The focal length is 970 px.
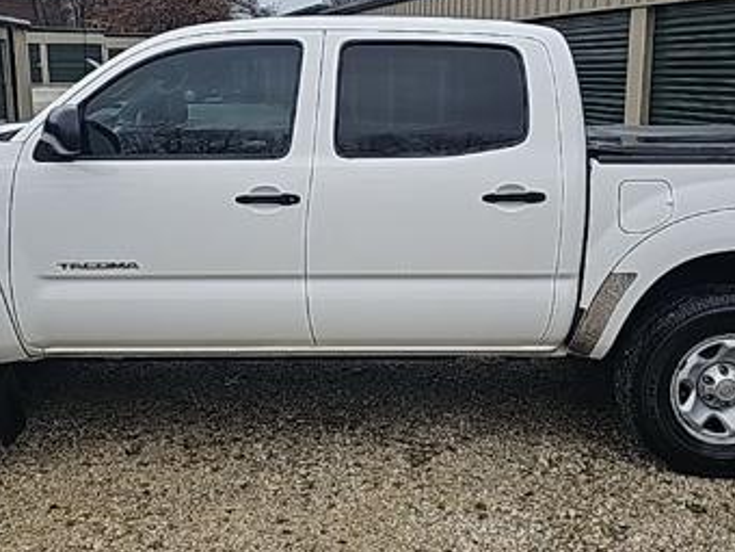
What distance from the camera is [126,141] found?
12.6 ft

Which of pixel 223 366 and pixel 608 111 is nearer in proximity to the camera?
pixel 223 366

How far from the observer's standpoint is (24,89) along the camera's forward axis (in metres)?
27.2

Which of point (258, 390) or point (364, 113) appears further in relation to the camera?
point (258, 390)

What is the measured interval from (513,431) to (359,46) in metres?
1.90

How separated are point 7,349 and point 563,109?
8.07 ft

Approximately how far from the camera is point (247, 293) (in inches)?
153

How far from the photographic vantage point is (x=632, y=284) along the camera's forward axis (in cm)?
389

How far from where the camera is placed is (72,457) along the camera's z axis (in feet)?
13.7

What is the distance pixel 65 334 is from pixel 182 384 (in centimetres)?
123

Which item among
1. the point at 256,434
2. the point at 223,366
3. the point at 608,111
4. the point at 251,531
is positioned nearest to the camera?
the point at 251,531

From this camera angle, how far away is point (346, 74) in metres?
3.94

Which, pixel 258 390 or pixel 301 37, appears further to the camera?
pixel 258 390

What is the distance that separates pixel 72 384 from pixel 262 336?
1608mm

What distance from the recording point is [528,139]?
3887mm

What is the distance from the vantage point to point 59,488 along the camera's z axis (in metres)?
3.91

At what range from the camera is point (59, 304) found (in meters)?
3.86

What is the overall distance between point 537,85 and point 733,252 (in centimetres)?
104

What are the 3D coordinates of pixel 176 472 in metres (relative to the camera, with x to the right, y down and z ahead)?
(-0.80, 0.82, 4.05)

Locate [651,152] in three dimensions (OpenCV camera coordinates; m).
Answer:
(1.14, -0.49, 3.85)

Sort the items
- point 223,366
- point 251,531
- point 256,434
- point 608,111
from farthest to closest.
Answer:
point 608,111 → point 223,366 → point 256,434 → point 251,531

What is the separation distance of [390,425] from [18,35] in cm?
2514

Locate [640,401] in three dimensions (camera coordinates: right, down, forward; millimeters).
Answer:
(1124, 513, 3997)
